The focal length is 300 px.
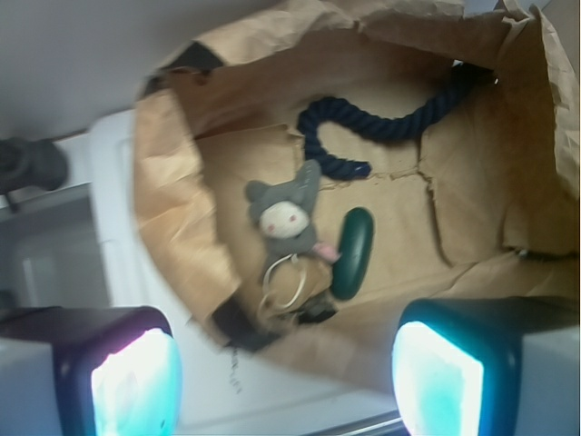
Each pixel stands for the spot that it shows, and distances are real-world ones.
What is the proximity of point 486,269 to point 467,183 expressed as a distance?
2.82 inches

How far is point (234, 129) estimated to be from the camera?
0.243m

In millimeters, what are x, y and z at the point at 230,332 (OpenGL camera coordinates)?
(-20, -47, -128)

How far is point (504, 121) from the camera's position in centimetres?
22.6

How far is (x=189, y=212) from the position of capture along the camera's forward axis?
0.454ft

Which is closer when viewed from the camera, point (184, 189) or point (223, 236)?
point (184, 189)

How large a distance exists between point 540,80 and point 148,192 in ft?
0.734

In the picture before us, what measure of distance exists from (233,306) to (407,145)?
20.6 centimetres

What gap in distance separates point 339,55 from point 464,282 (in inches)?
7.85

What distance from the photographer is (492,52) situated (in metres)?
0.171

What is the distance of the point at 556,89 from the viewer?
0.463 ft

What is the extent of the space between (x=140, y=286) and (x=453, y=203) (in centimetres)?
26.6

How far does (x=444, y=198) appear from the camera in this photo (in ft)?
0.800

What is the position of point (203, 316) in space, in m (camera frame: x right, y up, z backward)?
(-0.032, -0.041, -0.131)

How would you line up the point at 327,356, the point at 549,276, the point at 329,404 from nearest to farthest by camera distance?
the point at 327,356
the point at 549,276
the point at 329,404

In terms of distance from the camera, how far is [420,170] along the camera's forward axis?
245 mm

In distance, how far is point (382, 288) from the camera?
0.241 m

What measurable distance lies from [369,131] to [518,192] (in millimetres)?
129

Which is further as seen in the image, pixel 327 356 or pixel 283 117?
pixel 283 117

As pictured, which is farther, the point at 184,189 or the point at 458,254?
the point at 458,254

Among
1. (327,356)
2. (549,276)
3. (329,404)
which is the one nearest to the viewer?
(327,356)

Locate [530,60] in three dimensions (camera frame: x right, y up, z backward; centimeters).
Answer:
(14.8, 9.4, -15.5)

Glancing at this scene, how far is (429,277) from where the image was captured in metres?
0.242
